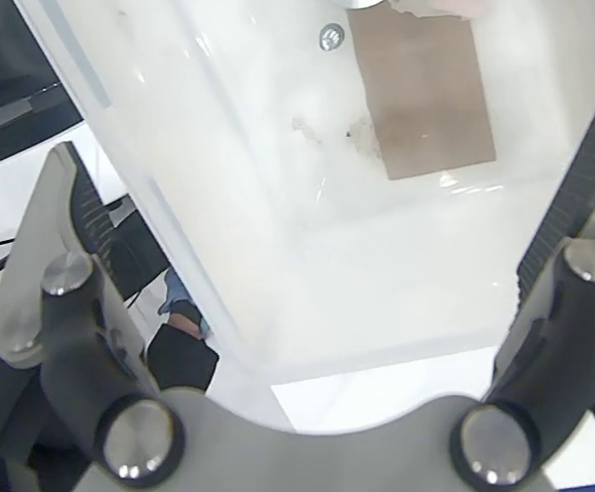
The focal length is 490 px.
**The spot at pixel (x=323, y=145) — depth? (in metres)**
0.276 m

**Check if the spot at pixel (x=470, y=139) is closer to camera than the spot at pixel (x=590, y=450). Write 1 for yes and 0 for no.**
1

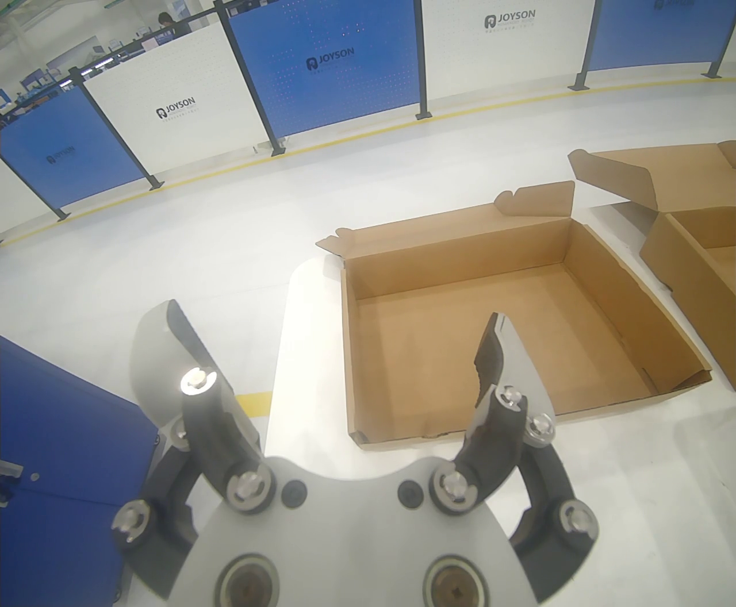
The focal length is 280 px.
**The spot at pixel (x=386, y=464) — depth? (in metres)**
0.278 m

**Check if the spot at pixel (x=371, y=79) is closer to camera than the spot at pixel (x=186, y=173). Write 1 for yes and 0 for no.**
1

